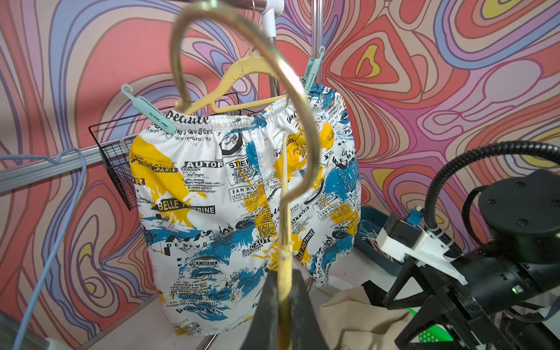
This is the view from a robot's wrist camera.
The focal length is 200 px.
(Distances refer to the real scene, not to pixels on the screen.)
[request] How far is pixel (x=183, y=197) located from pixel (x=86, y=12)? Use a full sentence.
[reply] The vector from pixel (x=183, y=197) to pixel (x=86, y=12) has a length of 16.4 inches.
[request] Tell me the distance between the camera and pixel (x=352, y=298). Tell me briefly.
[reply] Along the camera's viewing axis, pixel (x=352, y=298) is 17.8 inches out.
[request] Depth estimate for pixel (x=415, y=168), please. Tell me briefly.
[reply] Looking through the camera, pixel (x=415, y=168) is about 27.4 inches away.
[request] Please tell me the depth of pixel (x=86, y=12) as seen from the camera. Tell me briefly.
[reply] Along the camera's viewing axis, pixel (x=86, y=12) is 15.4 inches out.
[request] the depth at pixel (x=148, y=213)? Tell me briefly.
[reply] The camera sees pixel (x=148, y=213) at a depth of 12.3 inches.
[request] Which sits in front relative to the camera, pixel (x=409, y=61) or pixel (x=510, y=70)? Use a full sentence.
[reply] In this photo, of pixel (x=409, y=61) and pixel (x=510, y=70), the one closer to the camera is pixel (x=510, y=70).
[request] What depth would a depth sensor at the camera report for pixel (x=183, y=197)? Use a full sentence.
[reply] From the viewpoint of this photo, pixel (x=183, y=197) is 12.4 inches away.
